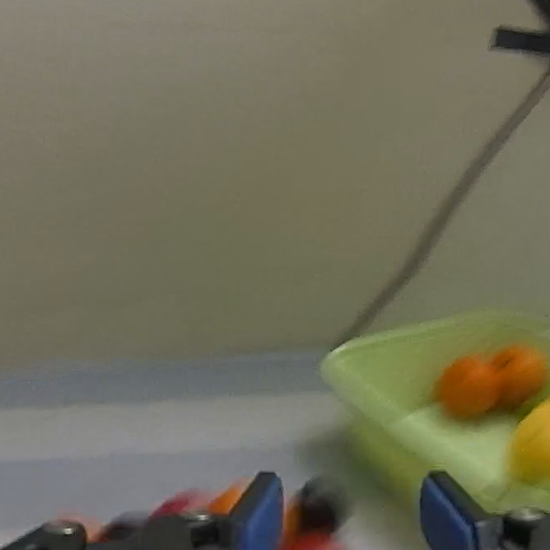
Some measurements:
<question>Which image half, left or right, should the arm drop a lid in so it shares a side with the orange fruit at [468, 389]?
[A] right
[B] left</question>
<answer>A</answer>
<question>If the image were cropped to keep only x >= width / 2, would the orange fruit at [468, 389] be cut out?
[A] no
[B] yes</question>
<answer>A</answer>
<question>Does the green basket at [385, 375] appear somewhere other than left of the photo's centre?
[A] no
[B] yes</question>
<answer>B</answer>
